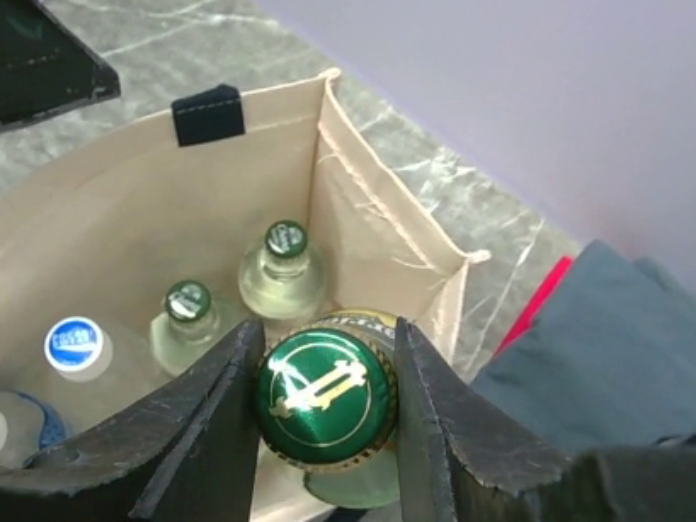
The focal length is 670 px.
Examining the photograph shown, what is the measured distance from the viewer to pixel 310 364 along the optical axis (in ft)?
0.372

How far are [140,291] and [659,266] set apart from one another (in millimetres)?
449

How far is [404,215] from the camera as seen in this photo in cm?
37.2

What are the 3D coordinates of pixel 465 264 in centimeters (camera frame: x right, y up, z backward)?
(5.8, -0.2, -33.3)

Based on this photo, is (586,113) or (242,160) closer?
(242,160)

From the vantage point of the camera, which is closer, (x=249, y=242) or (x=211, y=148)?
(x=211, y=148)

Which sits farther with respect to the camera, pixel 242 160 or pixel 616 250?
pixel 616 250

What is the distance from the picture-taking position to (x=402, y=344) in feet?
0.450

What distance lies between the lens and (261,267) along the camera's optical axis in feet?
1.490

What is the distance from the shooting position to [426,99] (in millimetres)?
663

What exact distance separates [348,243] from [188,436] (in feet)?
1.193

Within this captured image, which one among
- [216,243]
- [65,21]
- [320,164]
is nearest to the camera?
[320,164]

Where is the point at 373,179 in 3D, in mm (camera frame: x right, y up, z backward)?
(14, 46, -377)

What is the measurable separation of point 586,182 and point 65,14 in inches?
21.60

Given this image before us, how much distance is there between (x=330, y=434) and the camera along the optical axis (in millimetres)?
85

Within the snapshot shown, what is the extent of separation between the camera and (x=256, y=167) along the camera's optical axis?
415mm

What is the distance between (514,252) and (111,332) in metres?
0.392

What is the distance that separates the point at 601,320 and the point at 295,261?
27.5 centimetres

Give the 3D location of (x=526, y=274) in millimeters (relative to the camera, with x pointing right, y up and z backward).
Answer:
(169, -13, -631)

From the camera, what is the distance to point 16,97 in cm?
28.1

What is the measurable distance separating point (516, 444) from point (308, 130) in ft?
1.109

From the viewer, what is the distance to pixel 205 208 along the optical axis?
0.430m

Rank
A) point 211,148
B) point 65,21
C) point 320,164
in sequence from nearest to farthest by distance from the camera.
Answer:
point 211,148
point 320,164
point 65,21
